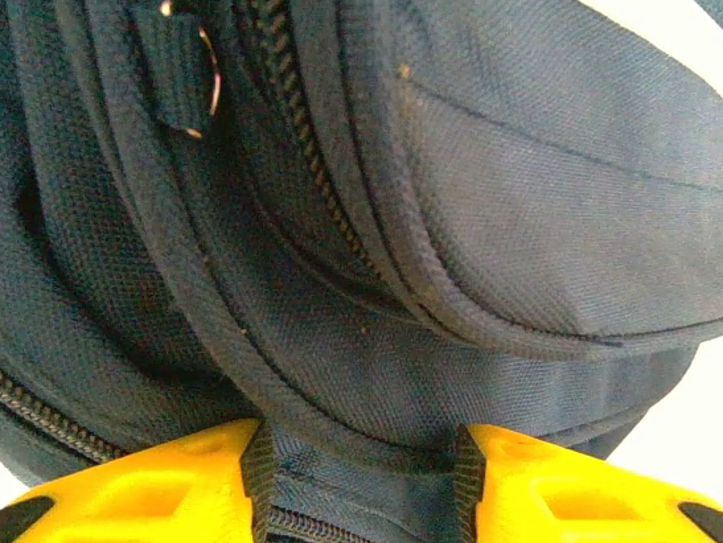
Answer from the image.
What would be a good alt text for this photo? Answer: Close-up of a dark bag with zippers, seen between the yellow jaws of a gripper.
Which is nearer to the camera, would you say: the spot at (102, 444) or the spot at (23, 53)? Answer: spot at (23, 53)
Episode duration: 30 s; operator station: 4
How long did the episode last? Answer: 30 s
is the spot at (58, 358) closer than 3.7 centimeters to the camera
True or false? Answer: false
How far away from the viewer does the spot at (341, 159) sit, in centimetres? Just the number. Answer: 6.2
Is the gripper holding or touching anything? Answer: Its jaws are open and right up against a dark fabric bag, but it isn't clear whether they are gripping it.
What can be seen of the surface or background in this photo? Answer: Only a few patches of a plain, very bright white background show at the edges.
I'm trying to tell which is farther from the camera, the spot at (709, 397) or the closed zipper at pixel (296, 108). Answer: spot at (709, 397)
